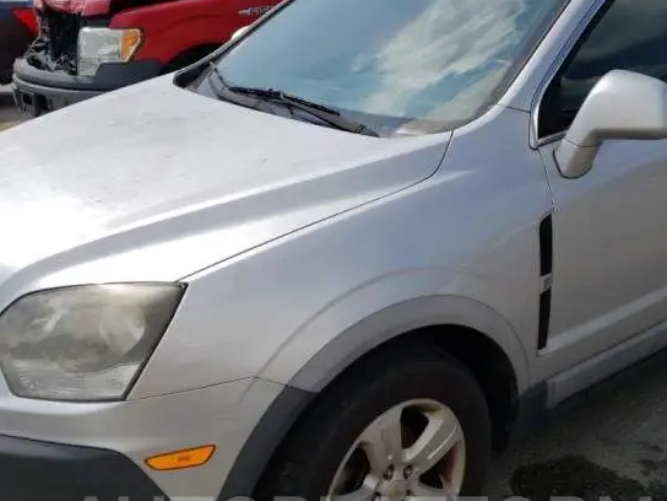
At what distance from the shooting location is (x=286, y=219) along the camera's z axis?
215 cm

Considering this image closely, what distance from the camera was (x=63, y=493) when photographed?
1.98 meters

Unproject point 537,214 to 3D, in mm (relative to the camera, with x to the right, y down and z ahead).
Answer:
(558, -99, 2461)

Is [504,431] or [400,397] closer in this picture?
[400,397]

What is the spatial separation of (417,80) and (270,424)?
3.98ft

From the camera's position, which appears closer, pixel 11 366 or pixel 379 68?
pixel 11 366

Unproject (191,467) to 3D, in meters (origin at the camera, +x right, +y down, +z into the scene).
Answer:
(-0.30, 0.46, 2.00)

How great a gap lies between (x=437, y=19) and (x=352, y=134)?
0.64m

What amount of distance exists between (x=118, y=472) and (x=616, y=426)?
2041mm

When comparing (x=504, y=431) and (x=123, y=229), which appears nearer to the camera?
(x=123, y=229)

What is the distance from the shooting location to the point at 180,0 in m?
6.58

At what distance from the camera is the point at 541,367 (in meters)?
2.64

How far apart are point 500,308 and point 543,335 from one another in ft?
0.87

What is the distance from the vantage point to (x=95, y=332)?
78.1 inches

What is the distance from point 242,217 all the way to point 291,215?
0.38ft

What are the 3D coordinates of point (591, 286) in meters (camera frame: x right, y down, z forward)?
(0.77, 0.11, 2.68)

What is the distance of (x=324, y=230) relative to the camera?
6.96 feet

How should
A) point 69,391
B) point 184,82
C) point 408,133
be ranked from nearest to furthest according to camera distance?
1. point 69,391
2. point 408,133
3. point 184,82

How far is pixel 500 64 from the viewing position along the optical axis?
264cm

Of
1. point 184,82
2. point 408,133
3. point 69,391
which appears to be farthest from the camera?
point 184,82

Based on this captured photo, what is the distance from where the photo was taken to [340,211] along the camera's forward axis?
2179mm

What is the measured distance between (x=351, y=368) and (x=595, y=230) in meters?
0.92

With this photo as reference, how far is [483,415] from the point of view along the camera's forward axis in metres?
2.49
